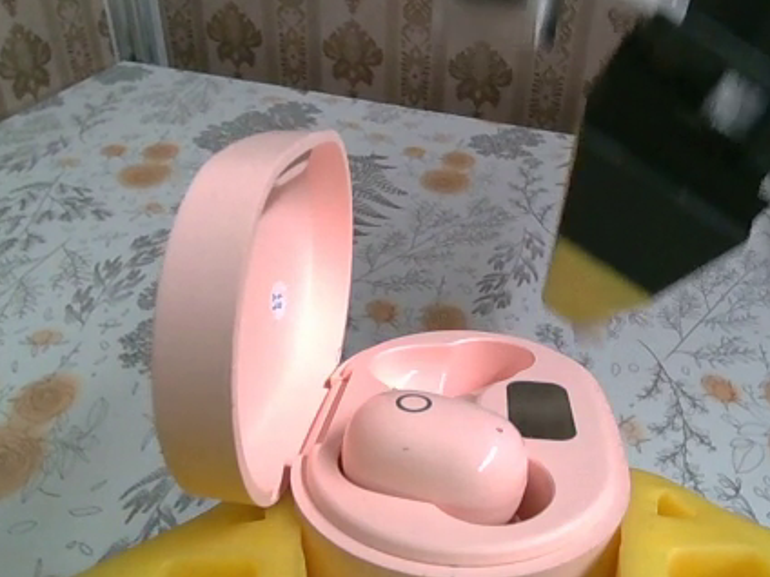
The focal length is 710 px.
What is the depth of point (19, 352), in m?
0.39
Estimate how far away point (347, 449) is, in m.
0.08
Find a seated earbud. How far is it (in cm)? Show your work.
Pixel: (436, 449)
Edge pixels: (349, 423), (526, 479)
Size in the image = sqrt((526 - 349)**2 + (479 - 423)**2) = 186 px
Real size ~ 2.1 cm
Depth = focal length * real size / size in the image = 710 * 2.1 / 186 = 8.0 cm
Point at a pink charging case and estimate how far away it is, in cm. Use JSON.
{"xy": [255, 398], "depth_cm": 8.3}
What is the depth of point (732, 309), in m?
0.46
